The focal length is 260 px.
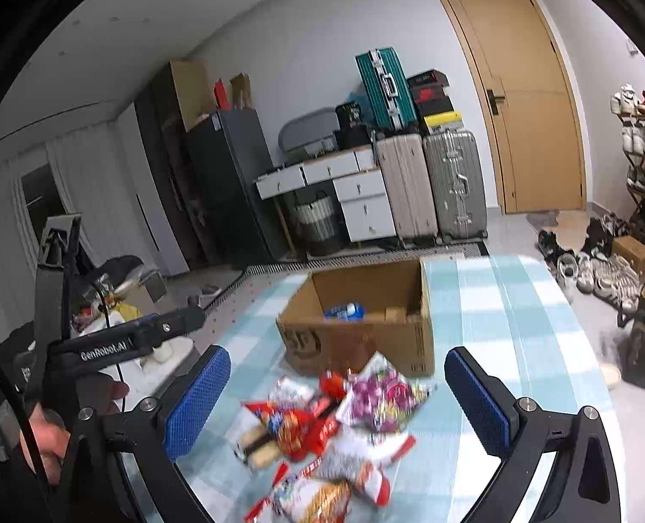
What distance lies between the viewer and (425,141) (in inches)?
56.81

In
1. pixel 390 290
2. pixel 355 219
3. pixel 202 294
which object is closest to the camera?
pixel 390 290

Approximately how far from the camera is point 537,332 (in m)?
0.275

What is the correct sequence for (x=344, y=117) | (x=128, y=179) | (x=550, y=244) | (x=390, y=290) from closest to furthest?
(x=390, y=290), (x=550, y=244), (x=344, y=117), (x=128, y=179)

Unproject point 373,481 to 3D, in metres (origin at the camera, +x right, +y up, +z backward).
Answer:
(0.040, -0.184, -0.160)

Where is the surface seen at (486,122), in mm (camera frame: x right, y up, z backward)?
(1256, 1122, -1541)

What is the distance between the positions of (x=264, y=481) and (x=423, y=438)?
0.618 feet

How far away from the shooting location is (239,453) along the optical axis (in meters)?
0.252

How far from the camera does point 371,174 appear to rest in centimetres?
166.6

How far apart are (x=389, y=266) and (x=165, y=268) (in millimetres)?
3389

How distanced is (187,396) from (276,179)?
6.444 feet

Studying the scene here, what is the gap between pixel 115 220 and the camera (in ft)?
8.411

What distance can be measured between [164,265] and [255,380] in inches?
127.86

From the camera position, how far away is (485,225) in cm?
148.2

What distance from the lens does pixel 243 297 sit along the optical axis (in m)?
1.859

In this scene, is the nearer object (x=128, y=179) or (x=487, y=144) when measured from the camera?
(x=487, y=144)

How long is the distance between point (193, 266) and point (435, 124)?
9.399 ft

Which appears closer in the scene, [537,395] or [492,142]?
[537,395]

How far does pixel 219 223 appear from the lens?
232.2cm

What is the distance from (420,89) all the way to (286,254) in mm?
1770

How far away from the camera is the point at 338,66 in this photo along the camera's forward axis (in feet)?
5.724

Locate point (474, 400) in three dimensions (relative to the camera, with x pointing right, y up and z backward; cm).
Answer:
(5.4, -4.9, -7.2)

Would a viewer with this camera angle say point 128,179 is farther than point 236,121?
Yes
